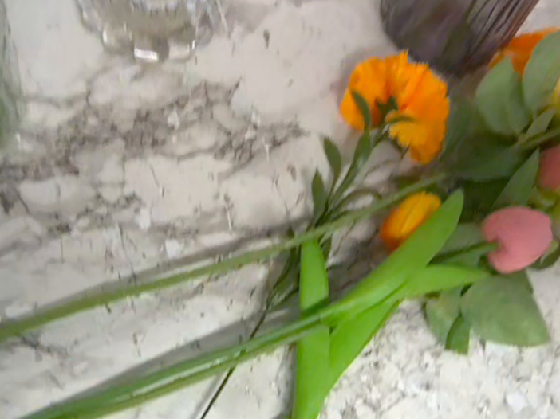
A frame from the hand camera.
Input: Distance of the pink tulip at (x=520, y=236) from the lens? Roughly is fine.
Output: 329 millimetres
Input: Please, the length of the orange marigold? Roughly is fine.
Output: 71 millimetres
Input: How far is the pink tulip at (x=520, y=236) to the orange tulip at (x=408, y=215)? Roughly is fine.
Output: 67 millimetres
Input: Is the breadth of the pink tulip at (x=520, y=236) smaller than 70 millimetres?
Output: yes
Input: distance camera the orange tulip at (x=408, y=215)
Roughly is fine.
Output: 339 millimetres
